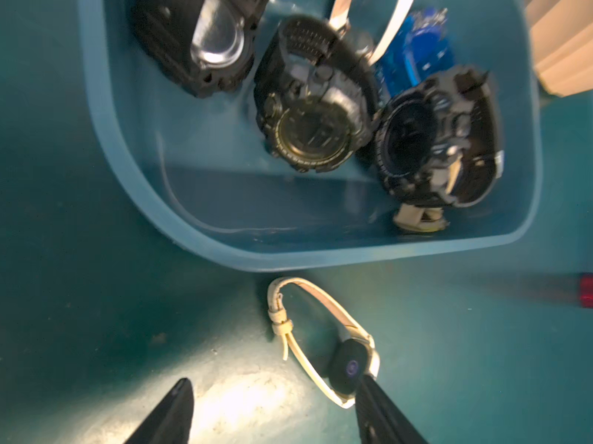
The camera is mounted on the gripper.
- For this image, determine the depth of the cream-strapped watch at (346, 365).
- 15.4 cm
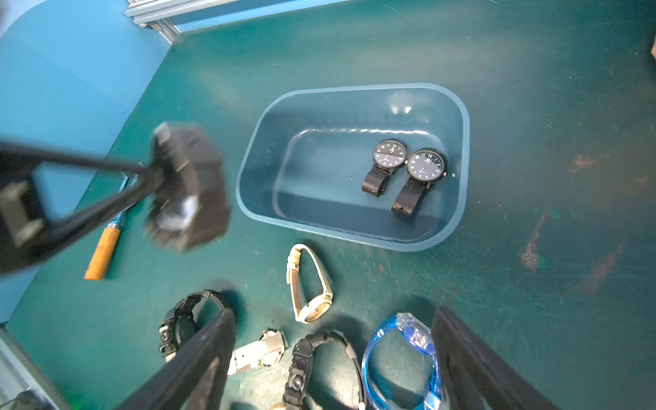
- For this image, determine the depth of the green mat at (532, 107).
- 26.5 cm
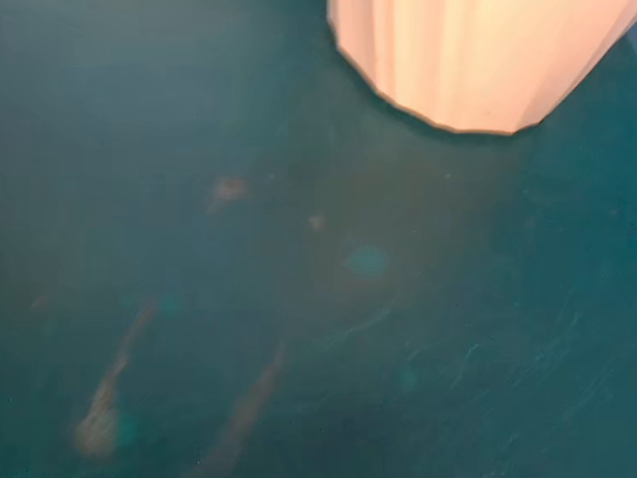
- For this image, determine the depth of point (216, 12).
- 34.9 cm
